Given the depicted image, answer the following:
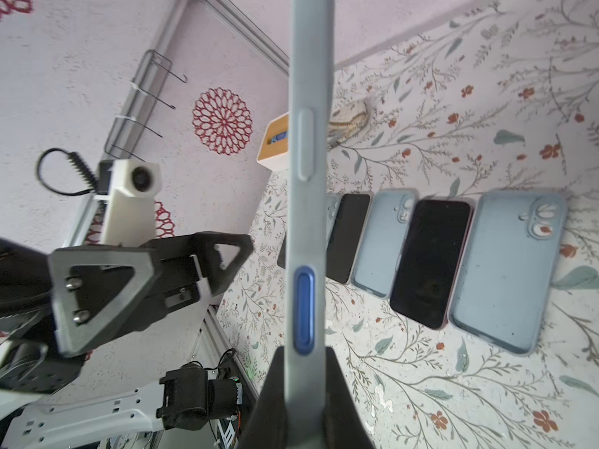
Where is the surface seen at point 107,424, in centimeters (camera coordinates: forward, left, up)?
(40.2, 29.6, -28.7)

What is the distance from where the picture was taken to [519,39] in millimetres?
311

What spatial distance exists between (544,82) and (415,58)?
0.219 meters

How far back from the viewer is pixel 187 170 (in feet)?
2.271

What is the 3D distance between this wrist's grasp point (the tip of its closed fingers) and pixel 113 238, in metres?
0.213

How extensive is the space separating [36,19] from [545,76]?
85.4 centimetres

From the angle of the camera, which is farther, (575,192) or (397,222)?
(397,222)

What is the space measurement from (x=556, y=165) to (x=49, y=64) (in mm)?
853

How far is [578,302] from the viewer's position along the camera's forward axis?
210mm

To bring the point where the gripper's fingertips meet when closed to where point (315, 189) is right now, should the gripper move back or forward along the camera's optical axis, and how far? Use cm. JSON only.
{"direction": "back", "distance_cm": 3.6}

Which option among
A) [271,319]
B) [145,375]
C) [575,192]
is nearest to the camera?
[575,192]

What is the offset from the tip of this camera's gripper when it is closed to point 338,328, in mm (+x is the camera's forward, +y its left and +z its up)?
(299, -59, -104)

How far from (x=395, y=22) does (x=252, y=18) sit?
0.383 m

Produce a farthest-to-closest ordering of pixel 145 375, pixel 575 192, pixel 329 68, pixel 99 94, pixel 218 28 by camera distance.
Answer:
pixel 145 375
pixel 218 28
pixel 99 94
pixel 575 192
pixel 329 68

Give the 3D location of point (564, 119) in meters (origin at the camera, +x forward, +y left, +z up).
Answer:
(0.252, -0.277, 0.103)

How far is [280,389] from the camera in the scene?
7.1cm

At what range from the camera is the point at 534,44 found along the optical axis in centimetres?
29.4

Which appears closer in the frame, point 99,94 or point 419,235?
point 419,235

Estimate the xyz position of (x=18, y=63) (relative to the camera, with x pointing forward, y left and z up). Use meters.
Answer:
(0.495, 0.545, 0.294)

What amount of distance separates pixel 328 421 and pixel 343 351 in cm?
34.3

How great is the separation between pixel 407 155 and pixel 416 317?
229 mm

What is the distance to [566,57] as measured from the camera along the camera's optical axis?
0.871 feet

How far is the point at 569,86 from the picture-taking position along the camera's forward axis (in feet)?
0.842

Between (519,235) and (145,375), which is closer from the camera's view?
(519,235)

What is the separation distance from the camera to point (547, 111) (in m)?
0.265

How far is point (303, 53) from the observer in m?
0.061

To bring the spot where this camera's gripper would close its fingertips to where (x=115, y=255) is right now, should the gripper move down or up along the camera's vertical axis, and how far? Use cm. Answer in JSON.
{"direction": "up", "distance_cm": 3.0}
